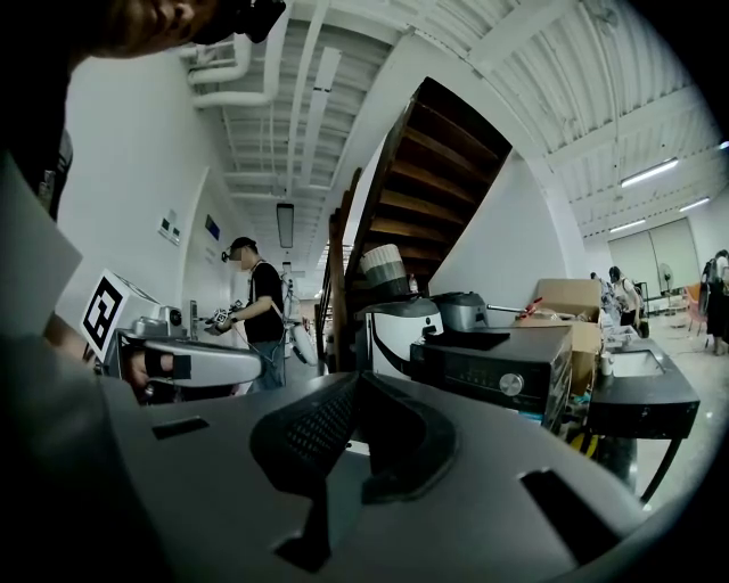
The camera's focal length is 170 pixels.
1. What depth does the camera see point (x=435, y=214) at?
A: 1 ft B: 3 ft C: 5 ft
C
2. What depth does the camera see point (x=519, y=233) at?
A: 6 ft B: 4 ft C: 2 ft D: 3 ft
B
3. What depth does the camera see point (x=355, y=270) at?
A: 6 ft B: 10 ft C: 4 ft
A
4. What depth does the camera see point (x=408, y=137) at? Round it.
3 ft.
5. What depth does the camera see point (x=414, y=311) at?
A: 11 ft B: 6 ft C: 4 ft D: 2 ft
C
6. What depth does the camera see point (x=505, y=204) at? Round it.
5 ft.
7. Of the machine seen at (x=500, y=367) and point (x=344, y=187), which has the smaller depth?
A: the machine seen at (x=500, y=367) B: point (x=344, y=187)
A
